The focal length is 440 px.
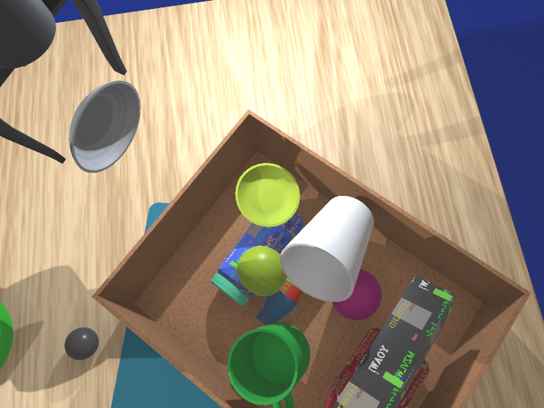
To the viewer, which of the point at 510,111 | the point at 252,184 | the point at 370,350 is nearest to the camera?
the point at 370,350

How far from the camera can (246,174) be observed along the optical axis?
0.577m

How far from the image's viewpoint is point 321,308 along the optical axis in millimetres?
608

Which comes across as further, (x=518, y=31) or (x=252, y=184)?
(x=518, y=31)

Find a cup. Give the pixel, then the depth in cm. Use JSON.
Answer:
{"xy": [337, 240], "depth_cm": 47.6}

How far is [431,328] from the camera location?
47.3 centimetres

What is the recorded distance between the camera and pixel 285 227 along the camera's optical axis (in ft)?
1.919

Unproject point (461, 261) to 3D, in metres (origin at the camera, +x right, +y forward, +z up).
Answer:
(0.228, 0.526, -0.069)

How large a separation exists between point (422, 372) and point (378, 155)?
1.047 feet

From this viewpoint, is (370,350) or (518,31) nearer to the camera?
(370,350)

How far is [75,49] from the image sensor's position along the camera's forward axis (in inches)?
30.15

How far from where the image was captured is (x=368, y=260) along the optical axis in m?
0.623

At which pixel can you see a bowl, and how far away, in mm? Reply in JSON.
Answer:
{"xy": [104, 125], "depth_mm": 499}

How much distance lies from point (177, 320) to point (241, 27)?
497 millimetres

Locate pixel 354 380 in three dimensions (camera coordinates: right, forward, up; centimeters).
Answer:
(8.7, 45.8, -18.4)

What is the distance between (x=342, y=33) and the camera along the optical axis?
744 mm

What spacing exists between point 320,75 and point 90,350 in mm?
536

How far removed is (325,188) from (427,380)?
11.37 inches

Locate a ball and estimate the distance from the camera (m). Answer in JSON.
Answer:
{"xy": [361, 298], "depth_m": 0.545}

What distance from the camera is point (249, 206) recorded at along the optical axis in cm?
58.1
